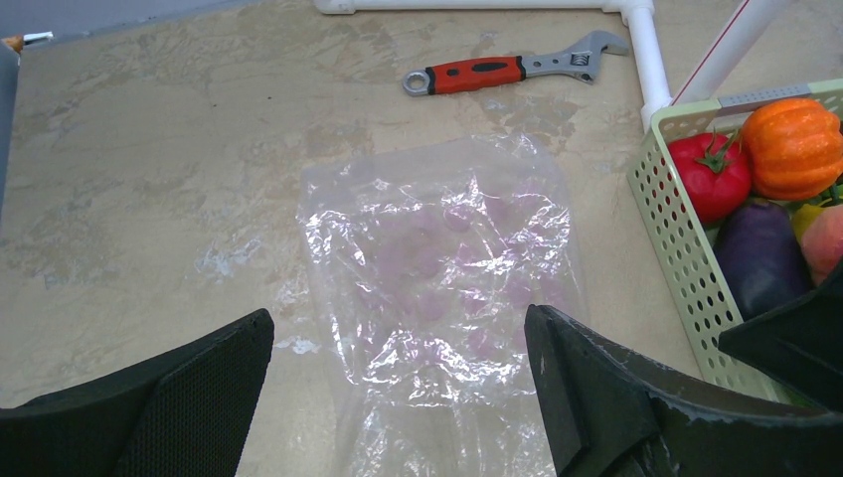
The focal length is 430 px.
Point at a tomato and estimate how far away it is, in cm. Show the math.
Location: (710, 158)
Opposite edges: (699, 134), (733, 209)
Apparent size = √((733 − 699)² + (209 − 134)²) = 82 px
Real size ≈ 7.2 cm
Depth = focal length × real size ÷ apparent size = 430 × 7.2 ÷ 82 = 37.8 cm
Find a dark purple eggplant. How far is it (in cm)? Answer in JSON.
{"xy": [757, 245], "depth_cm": 33.2}
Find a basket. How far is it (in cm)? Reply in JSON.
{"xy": [680, 238], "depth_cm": 34.9}
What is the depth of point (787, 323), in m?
0.232
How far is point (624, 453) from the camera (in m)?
0.077
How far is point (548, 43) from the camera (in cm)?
49.5
